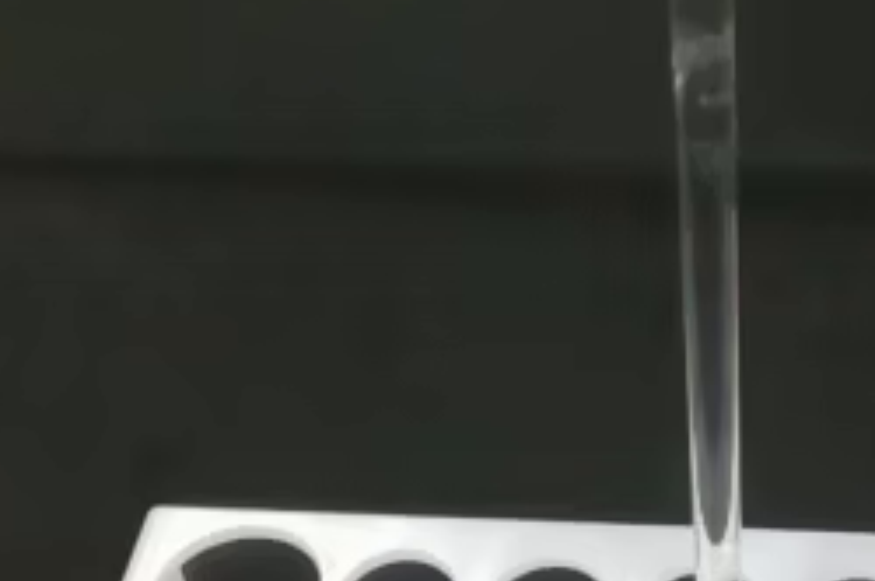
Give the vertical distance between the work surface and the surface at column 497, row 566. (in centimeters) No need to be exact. 9 cm
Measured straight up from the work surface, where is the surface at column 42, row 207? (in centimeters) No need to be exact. 0 cm
